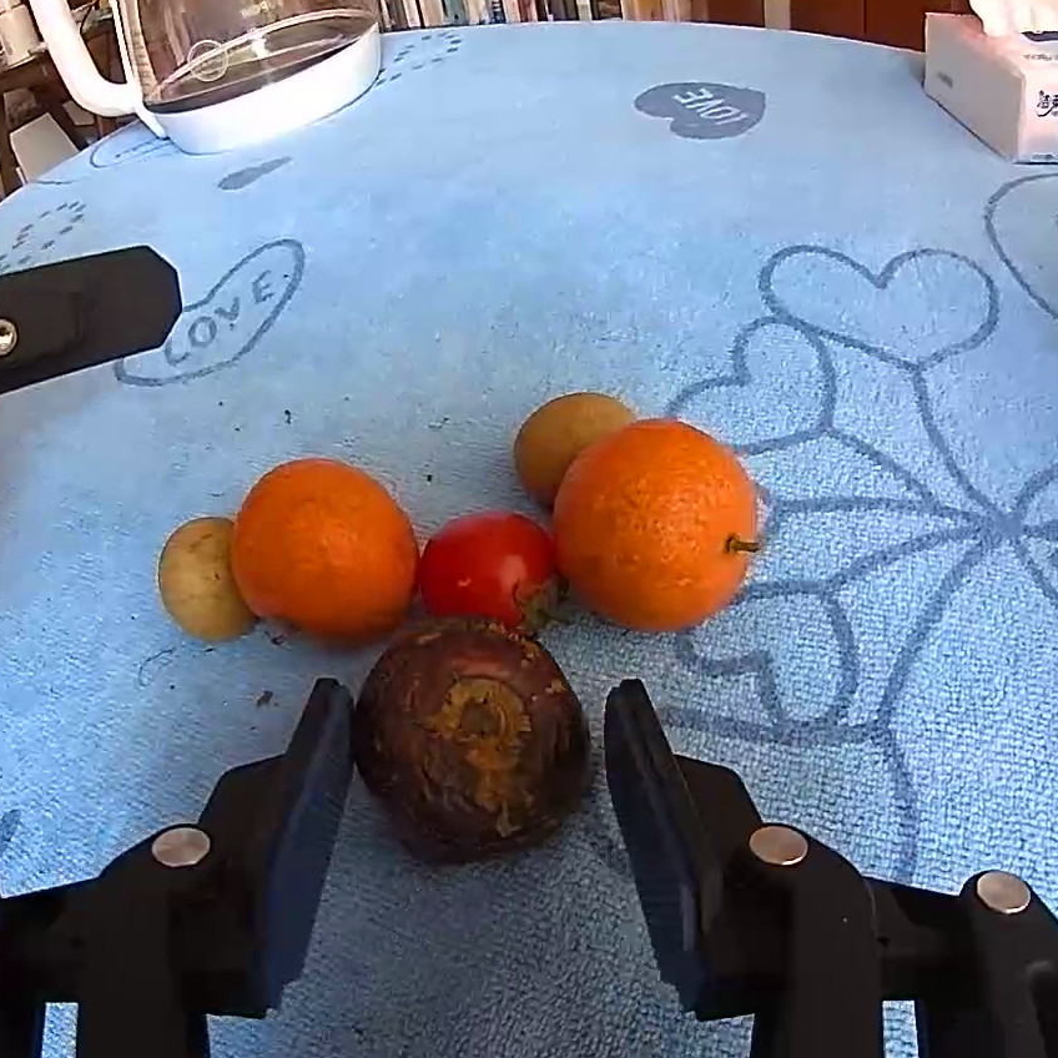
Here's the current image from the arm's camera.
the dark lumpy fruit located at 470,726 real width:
3 cm
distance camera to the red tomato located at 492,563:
14 cm
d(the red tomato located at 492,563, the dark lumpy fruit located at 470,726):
4 cm
